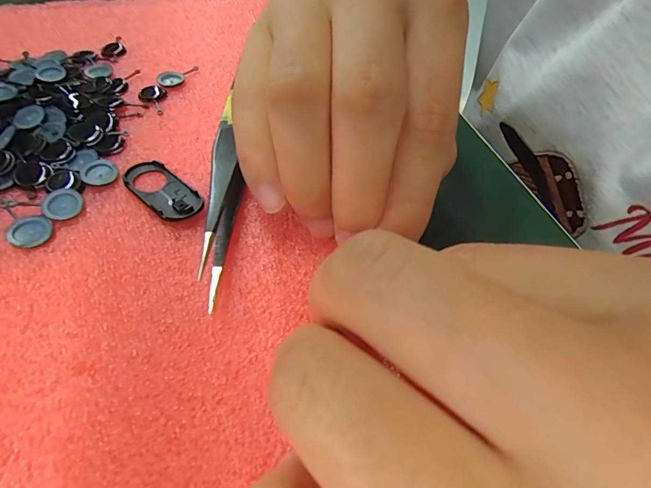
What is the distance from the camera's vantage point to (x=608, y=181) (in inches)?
7.22

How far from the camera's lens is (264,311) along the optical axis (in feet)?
0.333

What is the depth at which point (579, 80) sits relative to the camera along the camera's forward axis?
0.589ft

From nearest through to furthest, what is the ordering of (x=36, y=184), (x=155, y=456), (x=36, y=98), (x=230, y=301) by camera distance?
1. (x=155, y=456)
2. (x=230, y=301)
3. (x=36, y=184)
4. (x=36, y=98)

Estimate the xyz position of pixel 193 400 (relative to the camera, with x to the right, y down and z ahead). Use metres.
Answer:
(-0.029, 0.034, 0.087)

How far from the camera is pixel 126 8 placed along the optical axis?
0.207m

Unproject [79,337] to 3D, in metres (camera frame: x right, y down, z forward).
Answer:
(-0.059, 0.022, 0.095)

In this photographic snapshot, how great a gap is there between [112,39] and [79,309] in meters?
0.148

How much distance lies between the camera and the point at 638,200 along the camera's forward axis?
0.177 m

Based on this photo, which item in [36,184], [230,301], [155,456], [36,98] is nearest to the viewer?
[155,456]

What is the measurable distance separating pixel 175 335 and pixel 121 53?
0.482 feet

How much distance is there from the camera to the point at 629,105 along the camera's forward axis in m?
0.166

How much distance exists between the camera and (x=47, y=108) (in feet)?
0.464

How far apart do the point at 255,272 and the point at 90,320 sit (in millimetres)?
42

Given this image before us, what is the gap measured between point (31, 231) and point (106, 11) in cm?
15.0

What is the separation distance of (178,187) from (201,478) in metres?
0.083

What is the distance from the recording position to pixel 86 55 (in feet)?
0.572

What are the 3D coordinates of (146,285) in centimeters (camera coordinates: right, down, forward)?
(-4.7, 1.1, 10.5)

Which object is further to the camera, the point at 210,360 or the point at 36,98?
the point at 36,98

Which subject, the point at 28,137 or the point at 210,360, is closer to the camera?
the point at 210,360

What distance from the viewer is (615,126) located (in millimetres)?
172

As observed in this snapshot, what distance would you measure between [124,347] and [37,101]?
107mm

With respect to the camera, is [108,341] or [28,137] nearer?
[108,341]
